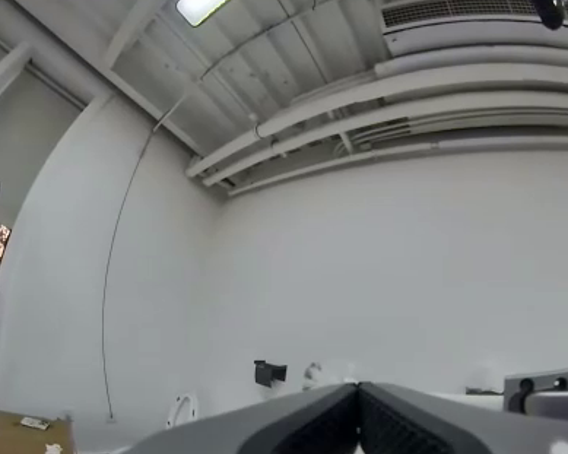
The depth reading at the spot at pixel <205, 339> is 64.4 in.
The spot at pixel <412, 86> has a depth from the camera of 38.1 in.
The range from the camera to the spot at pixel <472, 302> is 27.1 in.
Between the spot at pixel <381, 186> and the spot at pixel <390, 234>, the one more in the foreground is the spot at pixel <390, 234>.
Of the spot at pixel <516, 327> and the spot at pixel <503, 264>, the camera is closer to the spot at pixel <516, 327>.
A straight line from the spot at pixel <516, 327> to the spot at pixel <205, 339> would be 79.5 in long.
